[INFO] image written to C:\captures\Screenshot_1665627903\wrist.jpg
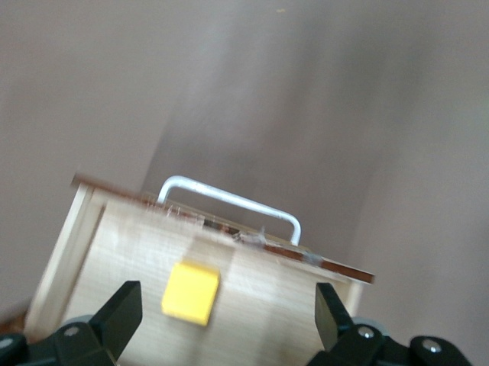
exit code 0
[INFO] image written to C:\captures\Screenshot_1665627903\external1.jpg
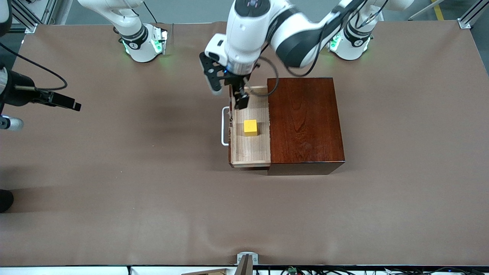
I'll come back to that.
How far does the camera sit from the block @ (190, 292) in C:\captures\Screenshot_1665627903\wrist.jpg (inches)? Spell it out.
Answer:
twelve inches
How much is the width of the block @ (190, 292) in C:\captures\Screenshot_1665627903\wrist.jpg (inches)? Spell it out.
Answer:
two inches
